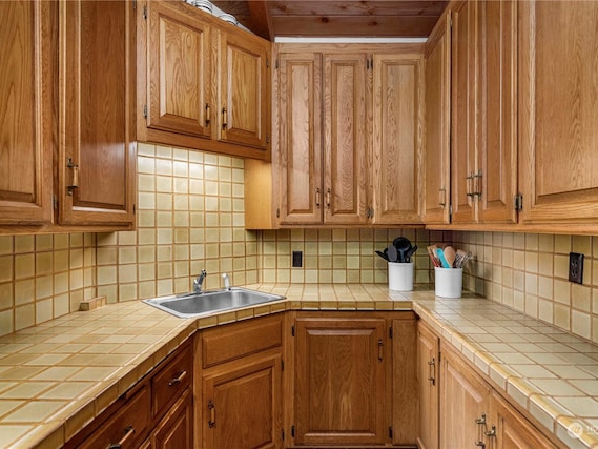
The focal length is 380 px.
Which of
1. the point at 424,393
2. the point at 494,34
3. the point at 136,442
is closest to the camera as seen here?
the point at 136,442

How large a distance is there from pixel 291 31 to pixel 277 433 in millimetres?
2260

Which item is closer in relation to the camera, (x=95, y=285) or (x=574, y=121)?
(x=574, y=121)

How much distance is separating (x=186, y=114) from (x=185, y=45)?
32 centimetres

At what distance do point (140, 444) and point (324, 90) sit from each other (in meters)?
1.84

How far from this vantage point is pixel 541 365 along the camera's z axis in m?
1.06

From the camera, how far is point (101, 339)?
1317mm

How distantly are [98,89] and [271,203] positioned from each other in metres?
1.07

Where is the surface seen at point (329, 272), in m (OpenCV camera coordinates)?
(0.20, 0.31, 2.46)

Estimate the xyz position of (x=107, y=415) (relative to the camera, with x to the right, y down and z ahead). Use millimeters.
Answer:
(-490, 491, 986)

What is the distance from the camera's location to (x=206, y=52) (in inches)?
73.7

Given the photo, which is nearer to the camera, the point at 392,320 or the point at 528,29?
the point at 528,29

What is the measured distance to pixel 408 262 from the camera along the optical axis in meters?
2.24

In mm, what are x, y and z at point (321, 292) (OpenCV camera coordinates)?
(128, 391, 2169)

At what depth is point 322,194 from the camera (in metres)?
2.16

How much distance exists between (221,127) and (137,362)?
122cm

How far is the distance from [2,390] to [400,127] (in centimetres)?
200

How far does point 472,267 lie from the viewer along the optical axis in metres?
2.15

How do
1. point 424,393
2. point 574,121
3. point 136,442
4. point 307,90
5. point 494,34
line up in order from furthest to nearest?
point 307,90 → point 424,393 → point 494,34 → point 136,442 → point 574,121

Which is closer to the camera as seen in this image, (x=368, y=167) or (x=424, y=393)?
(x=424, y=393)

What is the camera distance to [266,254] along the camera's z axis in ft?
8.19

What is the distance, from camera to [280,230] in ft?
8.21

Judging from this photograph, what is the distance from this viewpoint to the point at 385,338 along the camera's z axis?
1944mm
